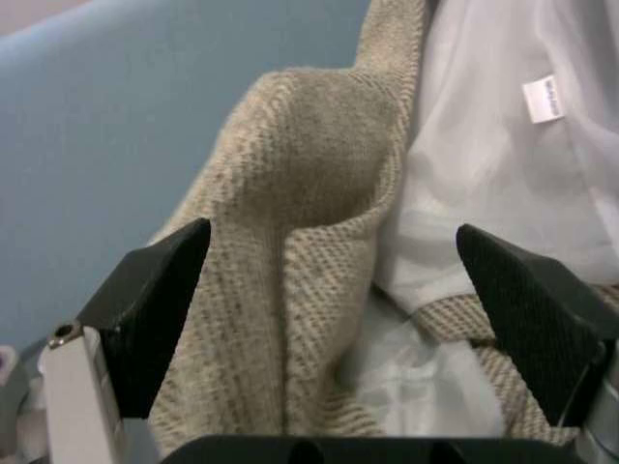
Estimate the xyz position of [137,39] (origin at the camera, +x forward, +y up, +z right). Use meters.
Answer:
(0.463, 0.218, -0.252)

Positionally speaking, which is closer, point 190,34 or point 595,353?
point 595,353

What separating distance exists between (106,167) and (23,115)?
0.374ft

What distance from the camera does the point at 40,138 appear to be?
17.91 inches

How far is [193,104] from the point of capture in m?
0.48

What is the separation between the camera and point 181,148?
1.623 feet

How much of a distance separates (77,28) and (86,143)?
0.411 feet

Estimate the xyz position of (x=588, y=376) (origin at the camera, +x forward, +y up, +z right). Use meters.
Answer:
(0.072, -0.025, 0.066)

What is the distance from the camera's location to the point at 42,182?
46.2 cm

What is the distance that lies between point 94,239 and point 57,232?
0.05 meters

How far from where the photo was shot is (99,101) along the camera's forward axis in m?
0.47

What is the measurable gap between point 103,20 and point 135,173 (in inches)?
6.64

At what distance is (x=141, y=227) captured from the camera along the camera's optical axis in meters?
0.50

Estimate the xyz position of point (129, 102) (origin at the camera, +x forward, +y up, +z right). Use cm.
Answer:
(47.5, 15.1, -27.1)

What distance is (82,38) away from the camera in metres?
0.46

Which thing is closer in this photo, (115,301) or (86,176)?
(115,301)

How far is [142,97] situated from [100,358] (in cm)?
48.6

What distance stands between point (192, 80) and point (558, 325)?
1.634 ft

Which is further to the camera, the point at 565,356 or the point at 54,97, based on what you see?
the point at 54,97

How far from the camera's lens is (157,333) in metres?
0.09

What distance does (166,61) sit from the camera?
18.42 inches
